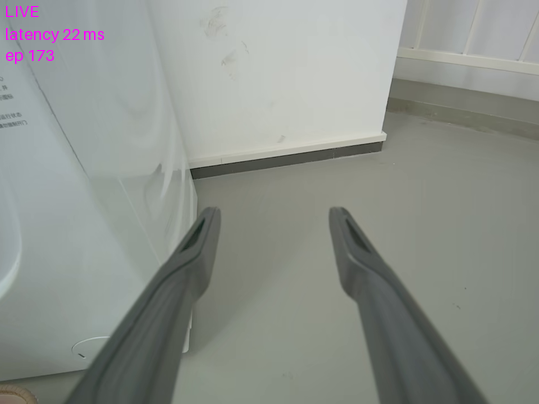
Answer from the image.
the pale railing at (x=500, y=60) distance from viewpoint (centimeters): 116
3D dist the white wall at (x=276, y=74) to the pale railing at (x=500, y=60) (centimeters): 107
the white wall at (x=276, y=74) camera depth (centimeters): 80
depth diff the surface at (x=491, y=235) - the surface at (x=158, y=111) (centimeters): 14
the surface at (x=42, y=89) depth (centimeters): 21
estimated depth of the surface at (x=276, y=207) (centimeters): 84
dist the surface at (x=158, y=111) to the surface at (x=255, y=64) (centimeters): 34
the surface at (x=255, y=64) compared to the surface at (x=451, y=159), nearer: surface at (x=255, y=64)
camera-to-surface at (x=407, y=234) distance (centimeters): 73
